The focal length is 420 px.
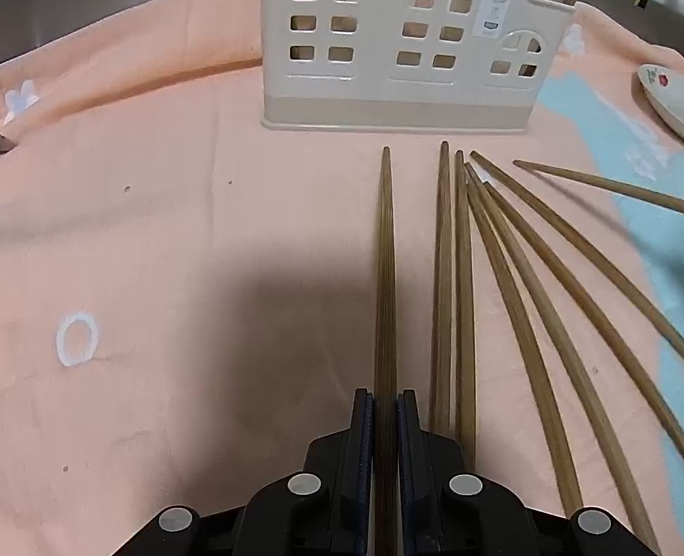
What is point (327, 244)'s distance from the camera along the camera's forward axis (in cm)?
19.8

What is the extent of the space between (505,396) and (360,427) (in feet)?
0.287

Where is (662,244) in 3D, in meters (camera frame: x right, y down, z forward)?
(0.215, -0.026, 0.221)

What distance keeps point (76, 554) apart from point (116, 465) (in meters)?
0.043

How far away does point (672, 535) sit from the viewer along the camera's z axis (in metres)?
0.116

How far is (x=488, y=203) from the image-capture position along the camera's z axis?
0.716 ft

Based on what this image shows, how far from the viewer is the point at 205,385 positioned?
0.506ft

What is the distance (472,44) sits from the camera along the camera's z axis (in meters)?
0.210

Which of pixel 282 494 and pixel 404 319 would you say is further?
pixel 404 319

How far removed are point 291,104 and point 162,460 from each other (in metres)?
0.206

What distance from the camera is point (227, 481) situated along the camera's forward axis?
0.438ft

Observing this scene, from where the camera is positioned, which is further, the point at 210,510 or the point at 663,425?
the point at 663,425

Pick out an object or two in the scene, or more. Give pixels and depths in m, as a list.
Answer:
- dark chopstick (385, 280): 0.188 m
- cloth (145, 266): 0.185 m
- holder (396, 43): 0.208 m

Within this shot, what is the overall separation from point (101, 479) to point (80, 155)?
8.06 inches

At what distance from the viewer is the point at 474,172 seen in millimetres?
231

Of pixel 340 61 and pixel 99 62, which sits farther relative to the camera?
pixel 99 62

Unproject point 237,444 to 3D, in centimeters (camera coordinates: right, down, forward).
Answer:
(-4.0, 6.0, 14.2)

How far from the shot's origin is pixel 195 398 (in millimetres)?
151
